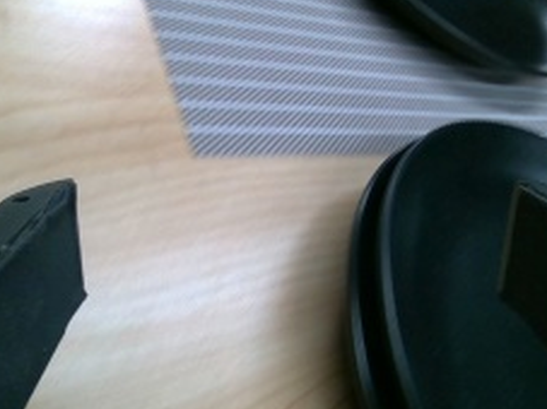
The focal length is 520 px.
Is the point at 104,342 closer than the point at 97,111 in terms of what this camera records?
Yes

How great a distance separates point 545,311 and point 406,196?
106 millimetres

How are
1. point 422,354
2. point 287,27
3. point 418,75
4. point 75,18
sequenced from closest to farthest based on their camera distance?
point 422,354 < point 75,18 < point 287,27 < point 418,75

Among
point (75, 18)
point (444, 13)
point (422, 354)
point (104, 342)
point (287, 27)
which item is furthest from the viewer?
point (444, 13)

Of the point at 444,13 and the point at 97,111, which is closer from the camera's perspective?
the point at 97,111

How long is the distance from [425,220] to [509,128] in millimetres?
70

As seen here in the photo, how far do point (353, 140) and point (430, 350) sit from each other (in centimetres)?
10.3

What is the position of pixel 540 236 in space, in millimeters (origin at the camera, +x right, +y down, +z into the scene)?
(42, 5, 84)

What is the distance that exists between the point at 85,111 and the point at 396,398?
13.6 centimetres

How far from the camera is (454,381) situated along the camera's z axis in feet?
0.605

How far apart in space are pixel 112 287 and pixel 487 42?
306 millimetres

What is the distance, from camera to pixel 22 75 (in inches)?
6.95

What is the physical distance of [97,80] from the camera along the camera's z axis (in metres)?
0.191

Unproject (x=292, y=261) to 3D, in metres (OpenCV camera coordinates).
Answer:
(0.007, 0.020, 0.193)

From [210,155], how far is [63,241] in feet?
0.388

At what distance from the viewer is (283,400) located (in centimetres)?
16.4

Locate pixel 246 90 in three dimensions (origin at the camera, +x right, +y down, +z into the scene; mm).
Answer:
(-12, -50, 228)

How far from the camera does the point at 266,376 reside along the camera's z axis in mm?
166

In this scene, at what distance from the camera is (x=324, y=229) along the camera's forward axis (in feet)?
0.685

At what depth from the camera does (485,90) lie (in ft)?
1.106

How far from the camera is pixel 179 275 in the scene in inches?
6.63

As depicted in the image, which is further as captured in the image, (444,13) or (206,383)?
(444,13)

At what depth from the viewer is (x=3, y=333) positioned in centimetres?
6.8
